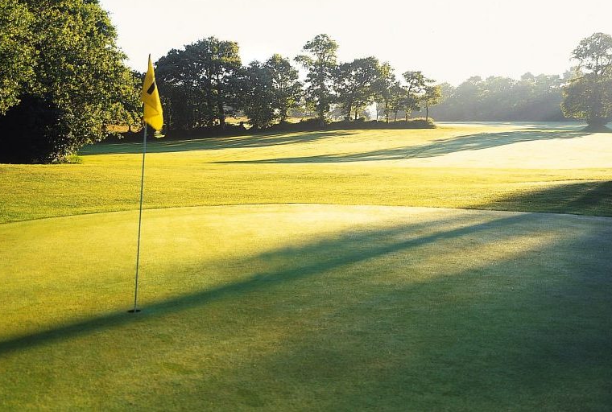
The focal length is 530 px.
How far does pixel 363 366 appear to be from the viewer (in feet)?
11.4

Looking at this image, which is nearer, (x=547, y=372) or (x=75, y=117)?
(x=547, y=372)

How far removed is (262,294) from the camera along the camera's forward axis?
5.03 m

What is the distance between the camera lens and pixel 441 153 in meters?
37.8

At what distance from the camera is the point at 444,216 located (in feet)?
33.0

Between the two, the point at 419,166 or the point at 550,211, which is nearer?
the point at 550,211

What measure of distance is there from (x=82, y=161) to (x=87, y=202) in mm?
18173

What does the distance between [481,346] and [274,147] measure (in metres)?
43.1

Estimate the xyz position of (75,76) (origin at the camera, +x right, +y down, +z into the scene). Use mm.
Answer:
(-10804, -6054, 24982)

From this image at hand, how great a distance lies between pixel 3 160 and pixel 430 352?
1010 inches

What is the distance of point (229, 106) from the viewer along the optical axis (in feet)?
229

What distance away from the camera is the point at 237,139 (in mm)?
57223

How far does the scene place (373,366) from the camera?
11.3 feet

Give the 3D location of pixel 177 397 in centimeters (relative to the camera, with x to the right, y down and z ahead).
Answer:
(-74, 109, 306)

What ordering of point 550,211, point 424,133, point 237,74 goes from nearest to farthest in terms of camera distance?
point 550,211
point 424,133
point 237,74

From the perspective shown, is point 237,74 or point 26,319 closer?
point 26,319

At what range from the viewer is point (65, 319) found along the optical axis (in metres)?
4.37

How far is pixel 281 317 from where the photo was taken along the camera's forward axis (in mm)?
4423

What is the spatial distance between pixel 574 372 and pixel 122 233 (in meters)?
6.54

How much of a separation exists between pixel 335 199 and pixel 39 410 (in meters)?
11.5

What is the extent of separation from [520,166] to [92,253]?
1050 inches

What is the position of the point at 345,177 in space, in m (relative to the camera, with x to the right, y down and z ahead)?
(1.52, -1.09, 20.39)

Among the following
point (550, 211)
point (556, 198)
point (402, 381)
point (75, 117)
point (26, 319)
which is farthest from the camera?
point (75, 117)
